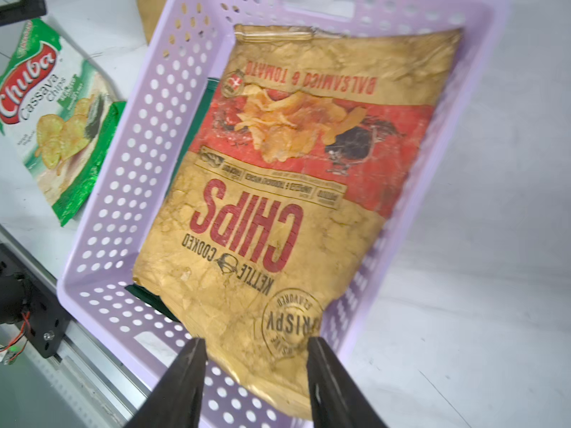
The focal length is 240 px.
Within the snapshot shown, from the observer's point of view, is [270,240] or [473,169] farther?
[473,169]

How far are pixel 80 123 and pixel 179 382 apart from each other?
425 mm

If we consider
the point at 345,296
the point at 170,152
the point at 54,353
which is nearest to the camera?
the point at 345,296

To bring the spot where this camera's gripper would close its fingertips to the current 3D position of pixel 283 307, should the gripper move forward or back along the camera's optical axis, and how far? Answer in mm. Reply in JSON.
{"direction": "forward", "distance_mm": 87}

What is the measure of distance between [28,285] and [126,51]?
13.89 inches

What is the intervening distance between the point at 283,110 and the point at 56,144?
0.375 meters

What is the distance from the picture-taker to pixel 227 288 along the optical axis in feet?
0.656

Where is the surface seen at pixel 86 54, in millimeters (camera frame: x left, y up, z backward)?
(315, 236, -340)

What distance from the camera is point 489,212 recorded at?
0.751 feet

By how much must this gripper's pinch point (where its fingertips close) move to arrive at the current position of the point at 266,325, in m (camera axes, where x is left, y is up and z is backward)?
(0.004, -0.029, -0.087)

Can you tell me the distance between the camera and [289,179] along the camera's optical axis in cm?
20.9

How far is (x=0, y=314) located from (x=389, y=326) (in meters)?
0.486

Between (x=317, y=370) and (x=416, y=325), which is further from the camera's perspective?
(x=416, y=325)

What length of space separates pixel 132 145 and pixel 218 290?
0.161m

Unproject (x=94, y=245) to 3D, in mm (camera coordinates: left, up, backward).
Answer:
(199, -30, -225)

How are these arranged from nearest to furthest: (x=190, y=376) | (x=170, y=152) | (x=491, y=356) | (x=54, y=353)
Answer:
(x=190, y=376)
(x=491, y=356)
(x=170, y=152)
(x=54, y=353)

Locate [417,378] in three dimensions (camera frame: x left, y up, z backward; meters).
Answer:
(-0.114, -0.135, -0.227)

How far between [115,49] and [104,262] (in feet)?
0.979

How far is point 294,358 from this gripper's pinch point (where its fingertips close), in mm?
89

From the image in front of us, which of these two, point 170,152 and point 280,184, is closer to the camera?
point 280,184

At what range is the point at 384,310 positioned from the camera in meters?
0.236

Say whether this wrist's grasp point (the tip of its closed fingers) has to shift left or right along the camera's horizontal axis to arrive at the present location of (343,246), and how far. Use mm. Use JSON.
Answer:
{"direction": "right", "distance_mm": 53}

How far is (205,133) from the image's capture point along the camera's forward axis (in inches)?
9.59

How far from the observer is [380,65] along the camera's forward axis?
210 millimetres

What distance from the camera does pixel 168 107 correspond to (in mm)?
245

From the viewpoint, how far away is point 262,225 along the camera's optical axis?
0.205 meters

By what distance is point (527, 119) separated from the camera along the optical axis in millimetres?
230
